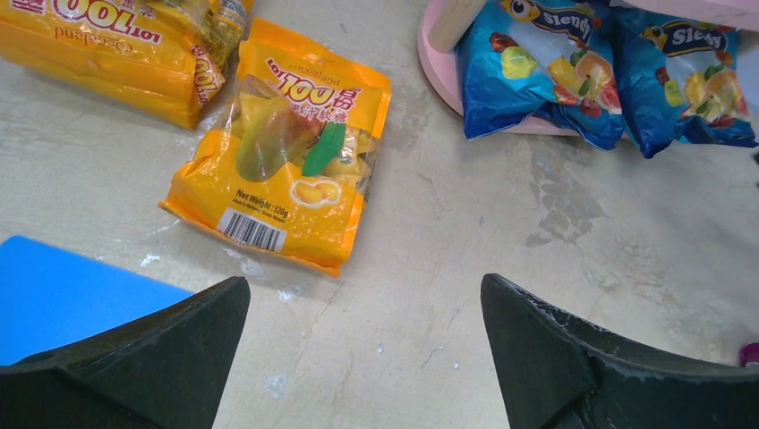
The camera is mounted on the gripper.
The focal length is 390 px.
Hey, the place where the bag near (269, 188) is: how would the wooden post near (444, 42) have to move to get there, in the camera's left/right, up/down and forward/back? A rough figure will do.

14 centimetres to the left, 15 centimetres down, 11 centimetres back

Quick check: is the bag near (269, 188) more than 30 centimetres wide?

nope

